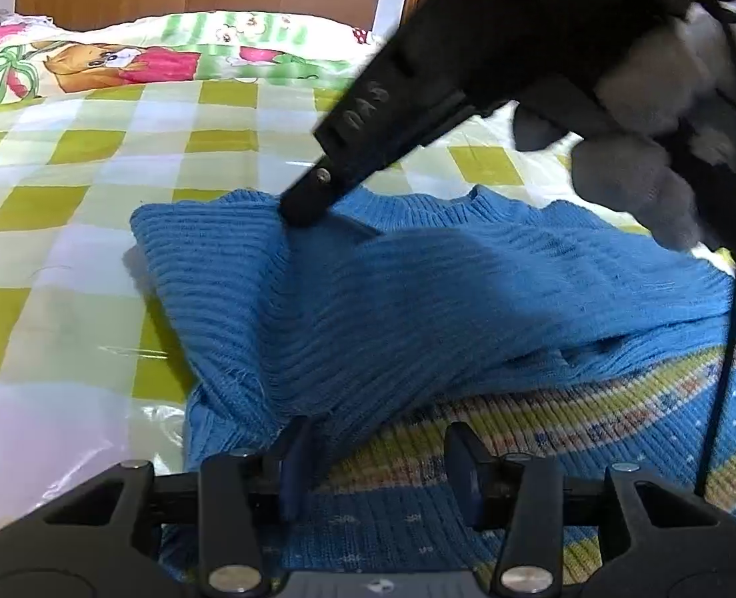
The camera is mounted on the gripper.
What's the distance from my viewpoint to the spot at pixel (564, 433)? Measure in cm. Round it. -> about 19 centimeters
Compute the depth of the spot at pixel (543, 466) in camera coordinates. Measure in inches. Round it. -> about 4 inches
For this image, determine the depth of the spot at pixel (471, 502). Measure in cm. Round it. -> about 10 centimeters
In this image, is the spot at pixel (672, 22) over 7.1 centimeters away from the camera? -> yes
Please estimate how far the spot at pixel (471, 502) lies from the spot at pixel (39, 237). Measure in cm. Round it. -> about 24 centimeters
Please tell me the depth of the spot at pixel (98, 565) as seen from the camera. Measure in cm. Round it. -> about 6 centimeters
